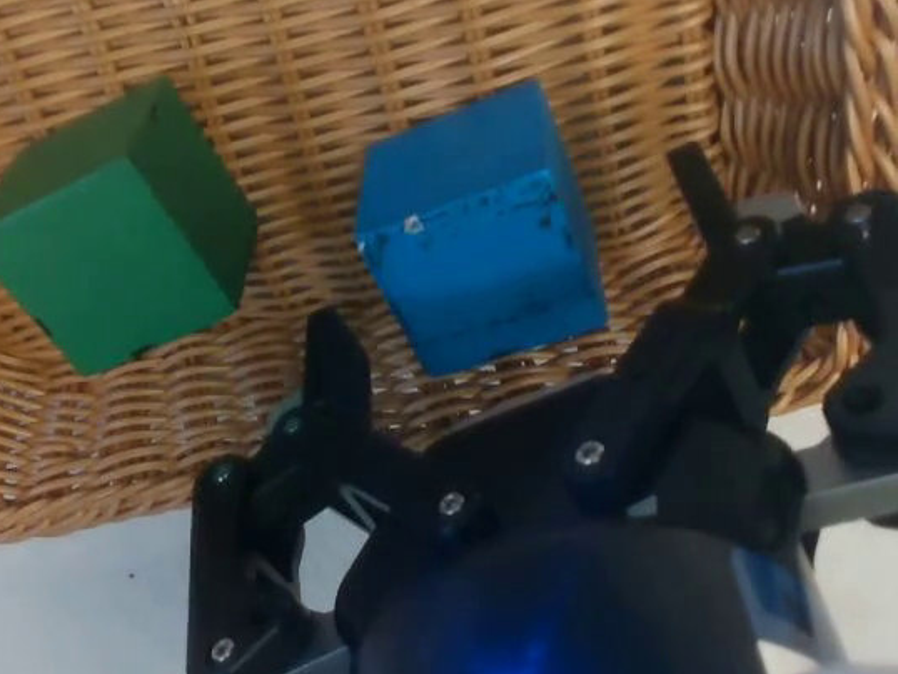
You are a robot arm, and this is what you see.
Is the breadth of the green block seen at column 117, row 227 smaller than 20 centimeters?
Yep.
